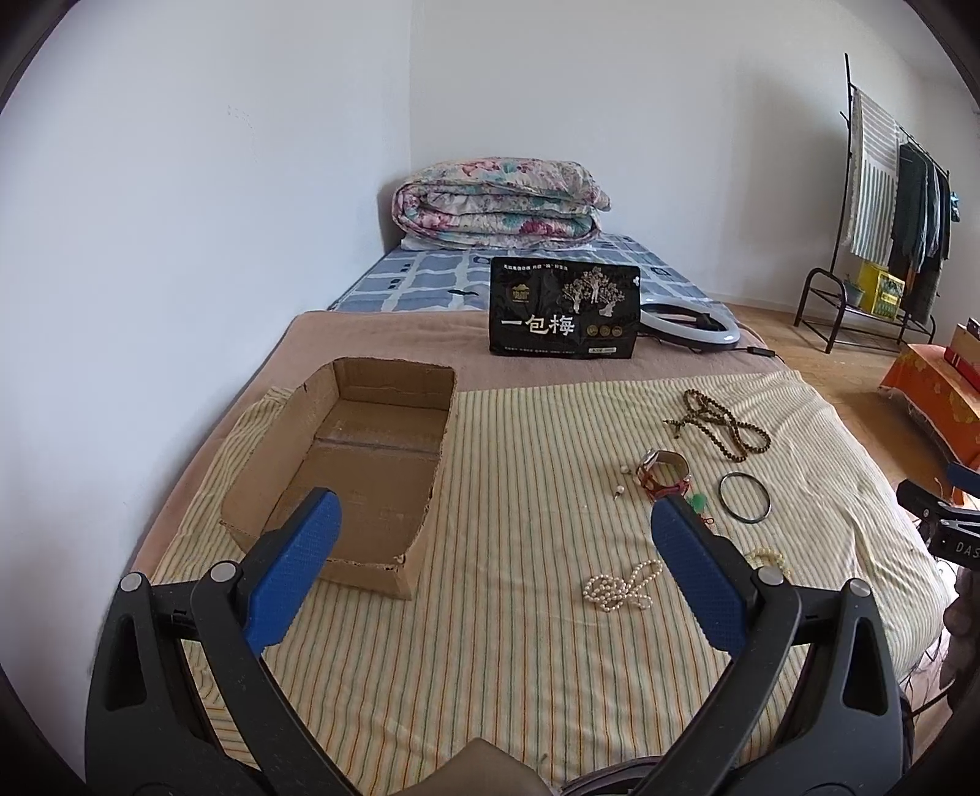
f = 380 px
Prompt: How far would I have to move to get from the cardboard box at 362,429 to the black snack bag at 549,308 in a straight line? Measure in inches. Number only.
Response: 12.7

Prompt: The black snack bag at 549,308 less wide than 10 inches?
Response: Yes

